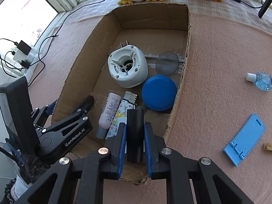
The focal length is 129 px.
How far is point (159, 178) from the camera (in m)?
0.065
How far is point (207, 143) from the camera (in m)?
0.145
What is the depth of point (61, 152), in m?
0.120
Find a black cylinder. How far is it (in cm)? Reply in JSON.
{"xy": [134, 132], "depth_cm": 11.3}
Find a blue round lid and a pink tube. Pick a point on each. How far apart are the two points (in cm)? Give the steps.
Blue round lid: at (159, 90), depth ≈ 16.8 cm
Pink tube: at (109, 111), depth ≈ 18.3 cm
Offset across the image ≈ 7.6 cm
Depth offset = 18.3 - 16.8 = 1.5 cm
Distance = √(offset across the image² + depth offset²) = √(7.6² + 1.5²) = 7.7 cm
